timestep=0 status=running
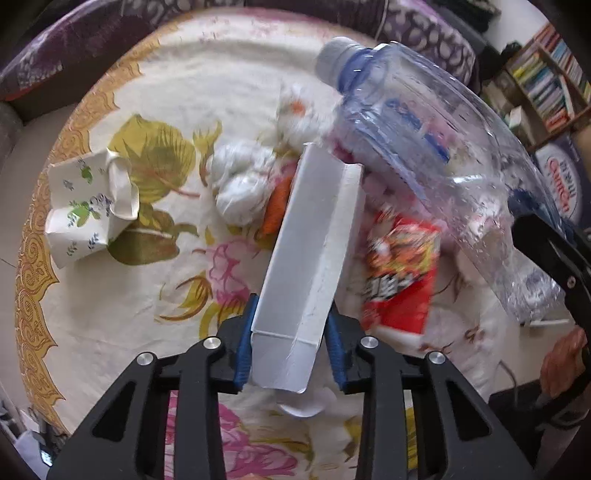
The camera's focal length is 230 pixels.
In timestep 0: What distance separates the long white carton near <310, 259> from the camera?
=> 10.8 cm
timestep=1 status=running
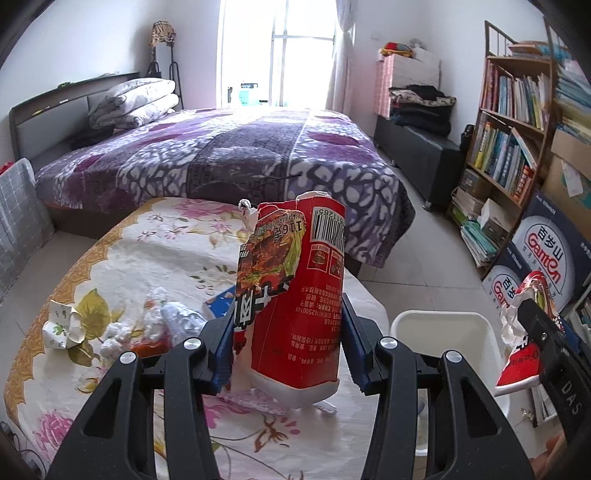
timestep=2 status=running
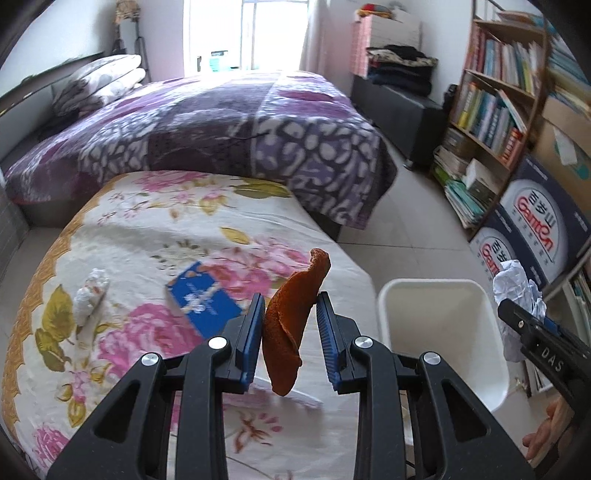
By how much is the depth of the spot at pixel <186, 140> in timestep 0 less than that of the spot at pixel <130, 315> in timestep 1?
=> 10.5 cm
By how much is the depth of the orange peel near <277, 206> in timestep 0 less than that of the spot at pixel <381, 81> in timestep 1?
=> 148.7 cm
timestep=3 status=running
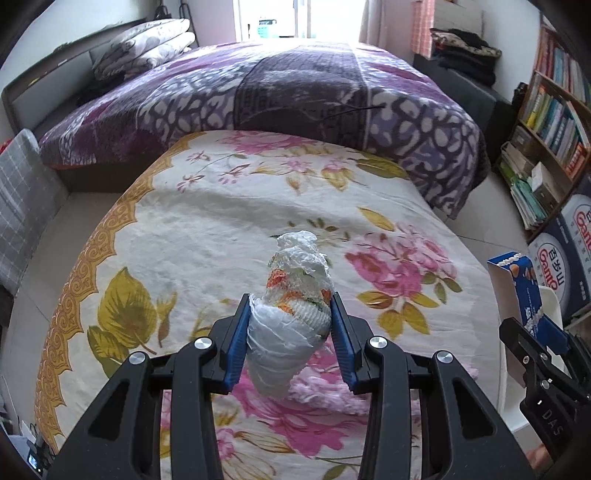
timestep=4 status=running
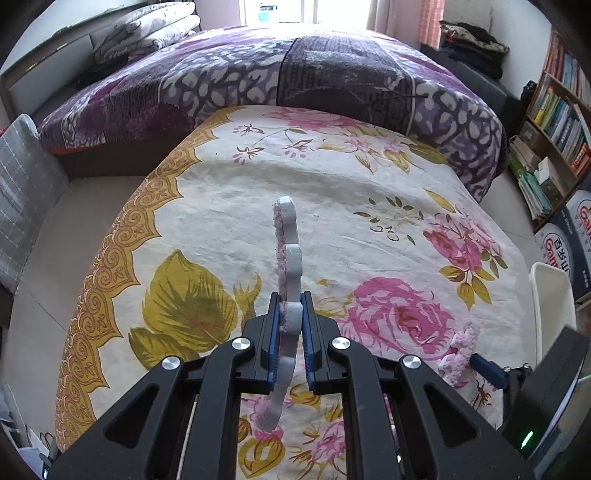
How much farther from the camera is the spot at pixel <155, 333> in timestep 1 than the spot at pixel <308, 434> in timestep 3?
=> 9.3 cm
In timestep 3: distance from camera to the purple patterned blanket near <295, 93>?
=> 36.2 cm
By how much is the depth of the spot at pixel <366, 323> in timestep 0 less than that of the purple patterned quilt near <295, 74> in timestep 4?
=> 18.1 cm
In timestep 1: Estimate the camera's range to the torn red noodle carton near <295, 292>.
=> 8.4 cm
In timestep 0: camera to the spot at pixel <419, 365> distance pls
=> 6.6 cm
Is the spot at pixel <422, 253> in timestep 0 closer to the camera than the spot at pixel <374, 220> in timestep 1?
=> yes
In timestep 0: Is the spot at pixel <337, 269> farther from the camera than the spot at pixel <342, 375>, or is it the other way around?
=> the spot at pixel <337, 269>
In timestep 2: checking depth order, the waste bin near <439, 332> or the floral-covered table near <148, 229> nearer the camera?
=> the floral-covered table
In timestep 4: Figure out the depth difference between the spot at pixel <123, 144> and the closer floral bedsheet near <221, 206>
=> 24.7 cm
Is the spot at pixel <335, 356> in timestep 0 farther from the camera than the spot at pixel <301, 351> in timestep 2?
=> no
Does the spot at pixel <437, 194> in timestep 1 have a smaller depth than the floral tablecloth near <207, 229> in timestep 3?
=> no
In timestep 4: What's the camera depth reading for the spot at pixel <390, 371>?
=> 6.6 cm
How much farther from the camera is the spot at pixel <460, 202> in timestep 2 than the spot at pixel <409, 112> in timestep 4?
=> 40.6 cm
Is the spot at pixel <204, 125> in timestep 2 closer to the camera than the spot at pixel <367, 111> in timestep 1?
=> yes
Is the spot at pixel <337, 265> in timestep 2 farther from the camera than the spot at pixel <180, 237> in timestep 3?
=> yes
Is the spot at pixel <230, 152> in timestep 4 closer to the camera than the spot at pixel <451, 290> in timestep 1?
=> yes
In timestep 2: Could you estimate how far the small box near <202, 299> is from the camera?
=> 23.6 cm
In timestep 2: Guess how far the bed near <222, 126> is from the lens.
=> 42.9 cm
